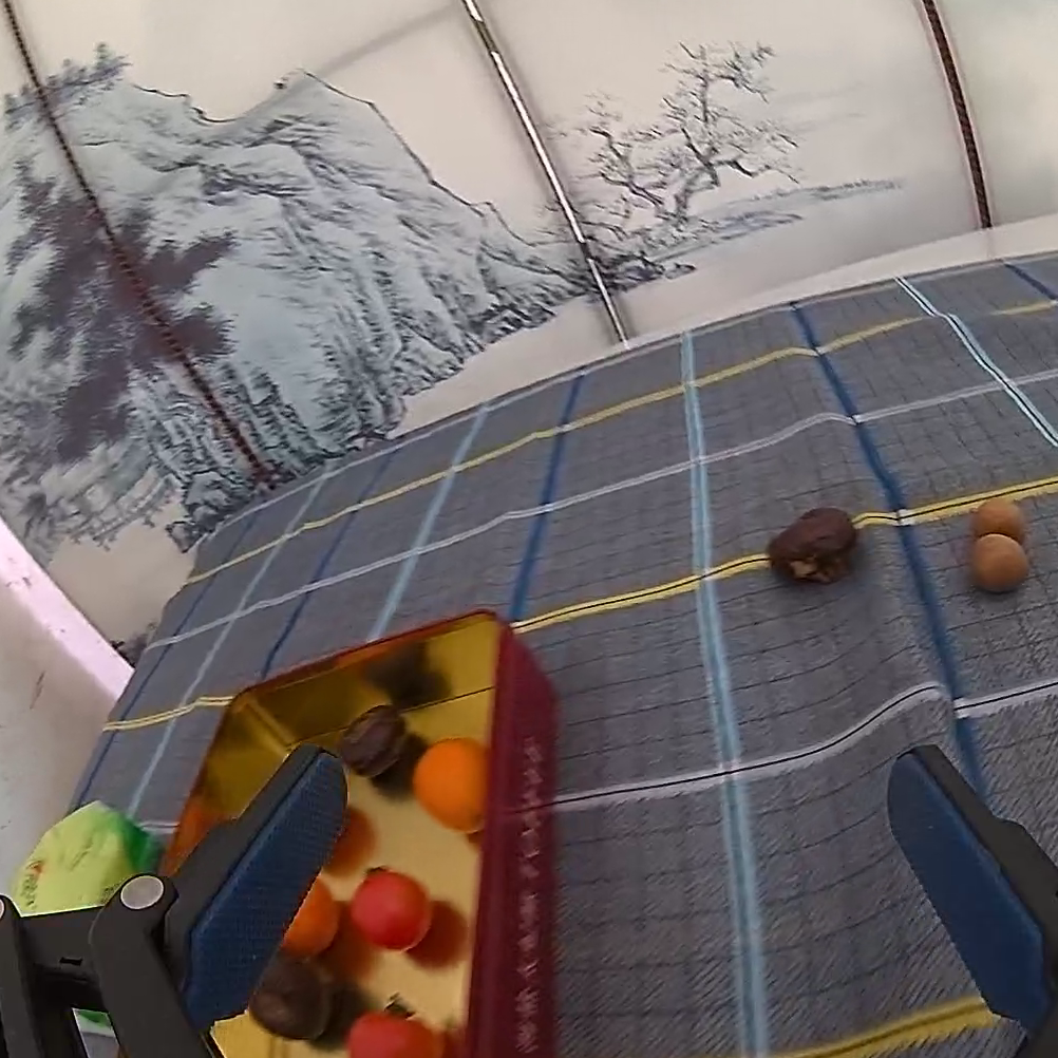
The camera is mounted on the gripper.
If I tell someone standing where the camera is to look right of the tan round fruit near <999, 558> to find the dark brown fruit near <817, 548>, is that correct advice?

No

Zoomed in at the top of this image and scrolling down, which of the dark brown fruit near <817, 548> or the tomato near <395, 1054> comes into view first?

The dark brown fruit

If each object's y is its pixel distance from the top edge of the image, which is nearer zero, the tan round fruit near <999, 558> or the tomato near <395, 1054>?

The tan round fruit

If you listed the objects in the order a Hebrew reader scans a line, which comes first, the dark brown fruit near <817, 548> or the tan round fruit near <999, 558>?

The tan round fruit

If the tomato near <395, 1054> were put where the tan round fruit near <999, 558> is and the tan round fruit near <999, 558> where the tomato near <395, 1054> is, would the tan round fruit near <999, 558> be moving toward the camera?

Yes

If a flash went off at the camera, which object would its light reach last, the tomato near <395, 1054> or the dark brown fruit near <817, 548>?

The dark brown fruit

